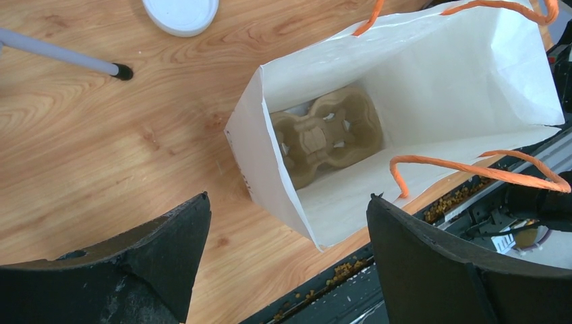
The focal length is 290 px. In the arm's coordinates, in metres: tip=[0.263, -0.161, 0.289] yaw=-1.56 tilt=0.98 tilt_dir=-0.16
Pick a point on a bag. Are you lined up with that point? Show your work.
Bag: at (449, 70)
Where the gripper would land if lowered vertically: (240, 188)
Offset right in the picture ≈ 0.175 m
Offset up in the picture ≈ 0.117 m
Picture right, in the arm's axes = (cos(yaw), sin(yaw)) = (cos(-1.56), sin(-1.56)) = (0.011, -1.000)
Picture up, in the arm's axes = (-sin(yaw), cos(yaw)) = (1.000, 0.011)
Move = offset right * picture right + offset up * picture up = 0.175 * (0.011, -1.000) + 0.117 * (1.000, 0.011) = (0.119, -0.174) m
Target = tip + move = (0.263, -0.161) + (0.119, -0.174) = (0.382, -0.335) m
Distance to move = sqrt(0.119^2 + (-0.174)^2) = 0.211 m
Lined up (within 0.02 m)? 0.211 >= 0.02, so no
